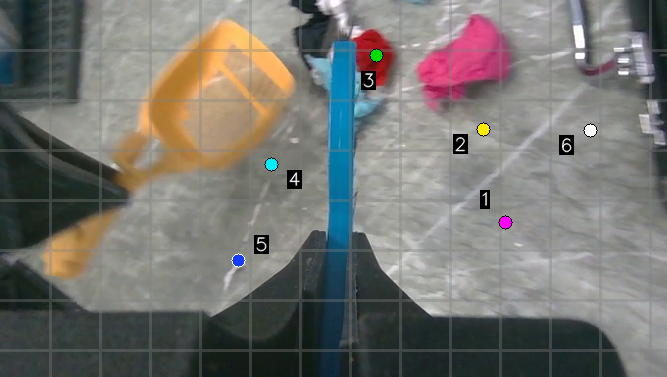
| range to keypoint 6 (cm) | 28.7 |
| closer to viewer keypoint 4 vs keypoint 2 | keypoint 2 |
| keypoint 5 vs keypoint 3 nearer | keypoint 3 |
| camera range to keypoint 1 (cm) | 30.5 |
